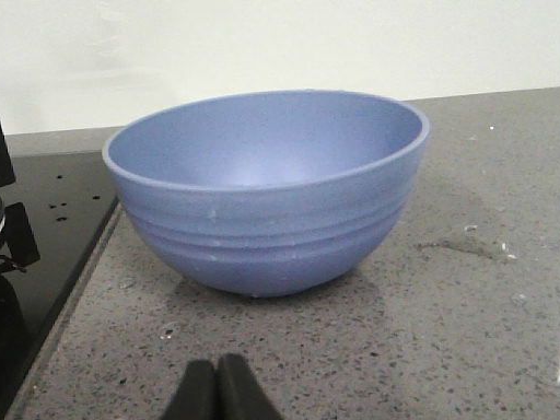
Please give the horizontal and the vertical move that line up the jaws with the blue bowl at (x=264, y=190).
(A) right by 1.6 centimeters, then down by 2.4 centimeters
(B) right by 1.6 centimeters, then up by 2.4 centimeters
Answer: B
With 20 centimeters more along my pointing direction, would I still be short of the blue bowl at (x=264, y=190)?
(A) No
(B) Yes
Answer: A
